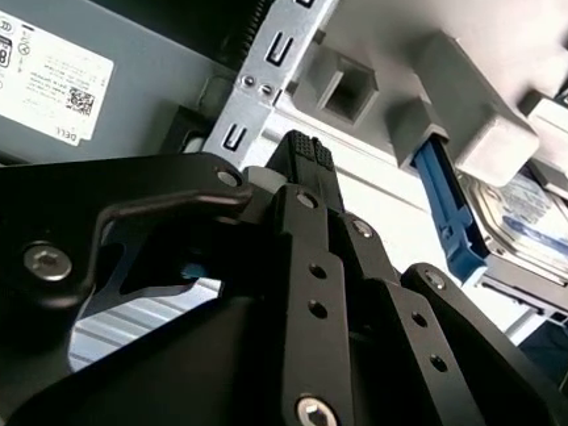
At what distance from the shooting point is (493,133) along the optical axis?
8.66 inches

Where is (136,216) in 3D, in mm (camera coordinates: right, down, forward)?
(-26, 1, 91)

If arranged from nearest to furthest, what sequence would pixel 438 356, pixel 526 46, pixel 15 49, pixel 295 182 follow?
1. pixel 438 356
2. pixel 295 182
3. pixel 15 49
4. pixel 526 46

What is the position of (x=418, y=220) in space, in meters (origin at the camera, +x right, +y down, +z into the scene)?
(0.109, 0.006, 0.422)

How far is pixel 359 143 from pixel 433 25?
9.7 centimetres

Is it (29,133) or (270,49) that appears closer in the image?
(270,49)

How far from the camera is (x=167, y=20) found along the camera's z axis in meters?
0.204

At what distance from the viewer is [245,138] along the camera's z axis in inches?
7.68

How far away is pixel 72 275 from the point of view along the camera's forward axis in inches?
2.82

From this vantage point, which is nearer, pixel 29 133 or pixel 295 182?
pixel 295 182

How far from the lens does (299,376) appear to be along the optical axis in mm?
69

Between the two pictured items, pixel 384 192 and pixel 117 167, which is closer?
pixel 117 167

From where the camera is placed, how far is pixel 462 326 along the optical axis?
110 millimetres

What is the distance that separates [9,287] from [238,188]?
5.6cm

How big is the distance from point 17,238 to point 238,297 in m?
0.037

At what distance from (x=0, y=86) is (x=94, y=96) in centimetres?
3.8

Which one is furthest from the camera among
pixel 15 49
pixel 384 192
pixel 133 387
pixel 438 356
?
pixel 384 192

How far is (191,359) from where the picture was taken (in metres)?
0.074

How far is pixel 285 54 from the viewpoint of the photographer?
0.578ft

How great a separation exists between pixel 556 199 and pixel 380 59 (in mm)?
149

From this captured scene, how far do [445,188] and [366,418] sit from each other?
0.767ft

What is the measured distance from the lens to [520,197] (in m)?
0.314

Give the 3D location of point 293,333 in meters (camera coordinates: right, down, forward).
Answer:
(0.001, 0.018, 0.077)
